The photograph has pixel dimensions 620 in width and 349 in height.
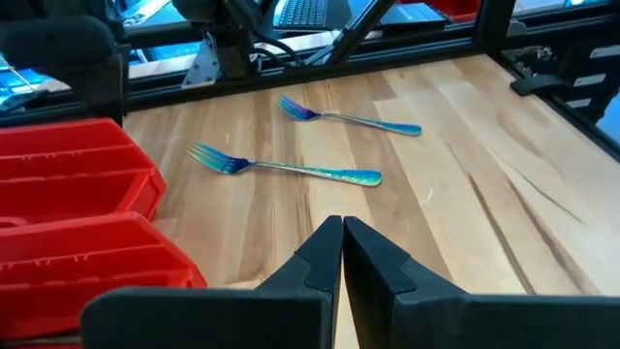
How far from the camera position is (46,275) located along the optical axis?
19.6 cm

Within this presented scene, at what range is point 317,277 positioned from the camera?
0.064 metres

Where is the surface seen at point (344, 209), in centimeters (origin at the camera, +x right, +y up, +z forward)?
(2.8, -2.9, 28.1)

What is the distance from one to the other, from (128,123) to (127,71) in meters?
0.175

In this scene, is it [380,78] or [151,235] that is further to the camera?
[380,78]

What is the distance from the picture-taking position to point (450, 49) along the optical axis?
1.458 ft

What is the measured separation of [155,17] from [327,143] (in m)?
0.803

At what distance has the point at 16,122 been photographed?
46.3cm

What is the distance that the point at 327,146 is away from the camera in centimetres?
34.7

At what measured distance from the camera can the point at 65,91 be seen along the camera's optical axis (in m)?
0.505

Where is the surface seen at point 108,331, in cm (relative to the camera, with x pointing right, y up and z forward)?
(-2.5, -1.8, 3.7)

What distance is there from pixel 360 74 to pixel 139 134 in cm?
31.9

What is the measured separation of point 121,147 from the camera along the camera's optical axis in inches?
10.30

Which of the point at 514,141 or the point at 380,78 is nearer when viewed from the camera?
the point at 514,141

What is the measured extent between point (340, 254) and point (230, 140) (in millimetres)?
328

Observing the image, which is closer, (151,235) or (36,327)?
(151,235)

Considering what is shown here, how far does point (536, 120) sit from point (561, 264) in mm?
178

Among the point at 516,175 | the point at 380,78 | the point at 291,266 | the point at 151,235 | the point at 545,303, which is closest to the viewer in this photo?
the point at 545,303

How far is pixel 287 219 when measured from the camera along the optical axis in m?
0.282

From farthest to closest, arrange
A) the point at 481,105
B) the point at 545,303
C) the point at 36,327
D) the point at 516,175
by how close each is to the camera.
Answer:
the point at 481,105, the point at 516,175, the point at 36,327, the point at 545,303

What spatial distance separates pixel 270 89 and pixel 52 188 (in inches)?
11.22

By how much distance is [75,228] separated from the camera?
169 mm

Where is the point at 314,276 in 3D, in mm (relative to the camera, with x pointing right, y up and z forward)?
(0, -20, 65)
